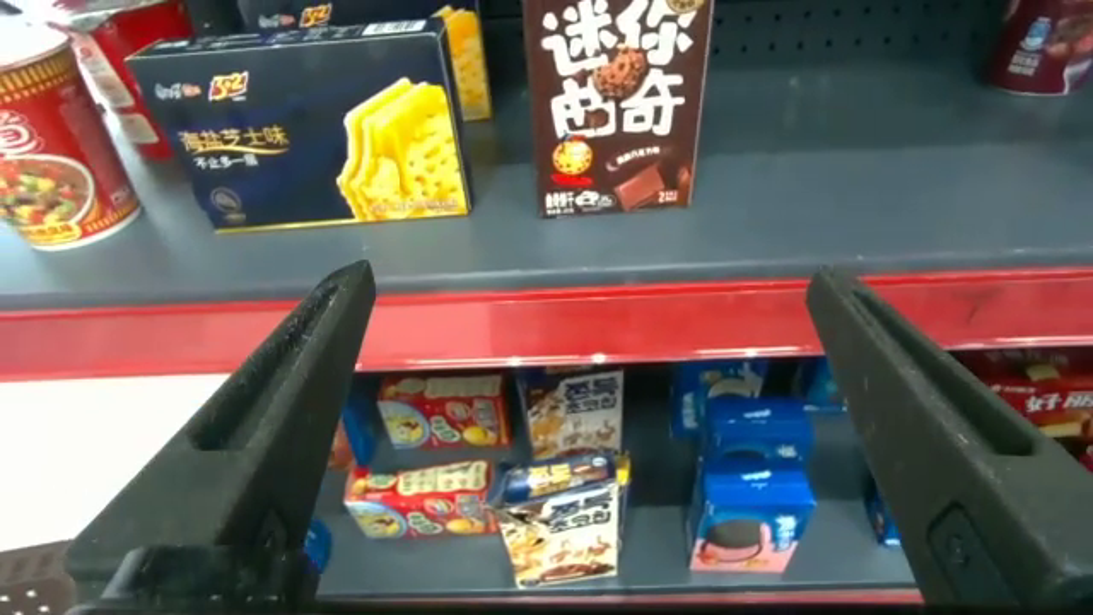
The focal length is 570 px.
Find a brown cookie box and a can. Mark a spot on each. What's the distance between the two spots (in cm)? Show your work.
Brown cookie box: pixel (617, 50), depth ≈ 26.6 cm
Can: pixel (70, 204), depth ≈ 31.4 cm
Difference in the image plane ≈ 30.3 cm
Depth difference = 31.4 - 26.6 = 4.8 cm
Distance = sqrt(difference in the image plane^2 + depth difference^2) = sqrt(30.3^2 + 4.8^2) = 30.7 cm
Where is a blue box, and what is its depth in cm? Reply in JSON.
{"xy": [753, 503], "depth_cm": 47.2}
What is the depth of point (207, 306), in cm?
29.2
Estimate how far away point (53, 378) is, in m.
0.301
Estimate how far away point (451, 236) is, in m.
0.314
